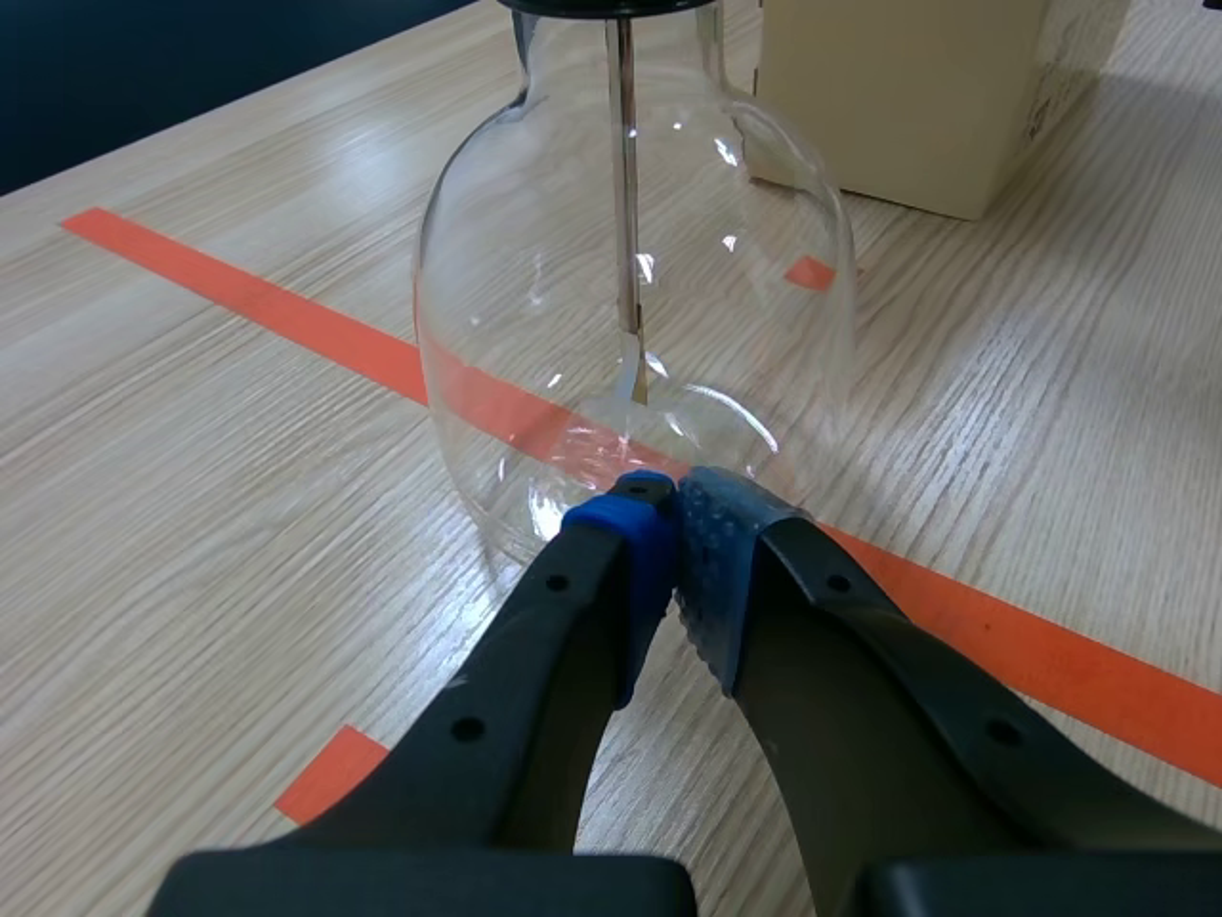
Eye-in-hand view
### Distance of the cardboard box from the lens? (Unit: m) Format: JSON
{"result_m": 0.262}

